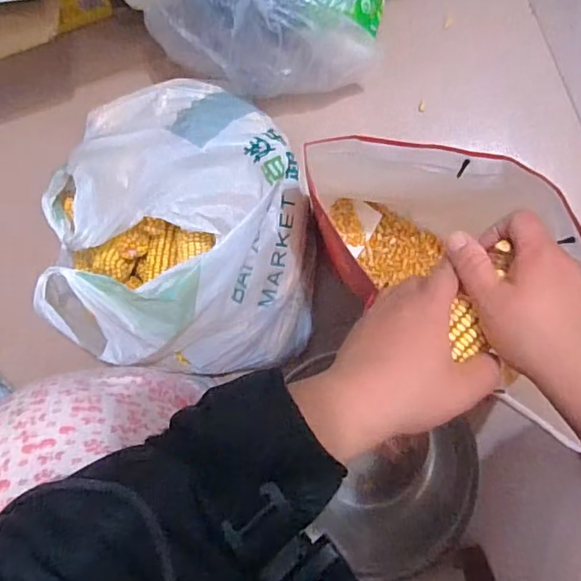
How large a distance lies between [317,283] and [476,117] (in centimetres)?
34.9

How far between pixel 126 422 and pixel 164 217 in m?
0.31

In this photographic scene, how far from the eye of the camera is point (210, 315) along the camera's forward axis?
641 mm

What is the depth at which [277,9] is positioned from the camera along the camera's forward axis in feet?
2.02

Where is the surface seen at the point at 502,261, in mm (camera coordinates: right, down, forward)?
(150, -22, 376)

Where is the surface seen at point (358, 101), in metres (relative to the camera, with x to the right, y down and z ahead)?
(0.106, -0.296, 0.801)

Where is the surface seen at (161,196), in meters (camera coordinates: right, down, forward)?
(-0.154, -0.115, 0.630)

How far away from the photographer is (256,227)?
24.27 inches

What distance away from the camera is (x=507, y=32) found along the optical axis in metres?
0.77

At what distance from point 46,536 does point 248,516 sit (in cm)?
9.9

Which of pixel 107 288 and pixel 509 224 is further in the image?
pixel 107 288

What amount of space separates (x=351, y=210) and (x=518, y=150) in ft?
0.86

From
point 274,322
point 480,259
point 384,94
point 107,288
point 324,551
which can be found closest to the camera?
point 324,551

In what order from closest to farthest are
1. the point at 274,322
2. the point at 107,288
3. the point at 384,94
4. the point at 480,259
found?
the point at 480,259
the point at 107,288
the point at 274,322
the point at 384,94

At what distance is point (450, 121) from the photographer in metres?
0.78

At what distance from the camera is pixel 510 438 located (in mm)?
771

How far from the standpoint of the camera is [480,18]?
2.538ft

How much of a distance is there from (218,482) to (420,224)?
0.56 m

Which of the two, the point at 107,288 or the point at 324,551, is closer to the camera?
the point at 324,551

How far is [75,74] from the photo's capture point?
0.86 meters

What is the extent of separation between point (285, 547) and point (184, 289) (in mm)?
326

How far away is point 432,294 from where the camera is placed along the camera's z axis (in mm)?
352

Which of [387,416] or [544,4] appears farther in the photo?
[544,4]
